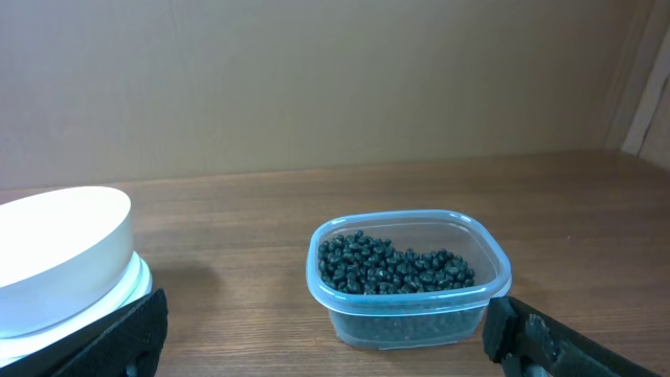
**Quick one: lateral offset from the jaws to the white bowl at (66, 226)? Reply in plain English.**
For the white bowl at (66, 226): 0.29 meters left.

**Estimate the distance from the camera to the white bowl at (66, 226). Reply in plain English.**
About 0.37 meters from the camera.

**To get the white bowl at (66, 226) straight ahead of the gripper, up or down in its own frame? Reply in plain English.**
Move the gripper down.

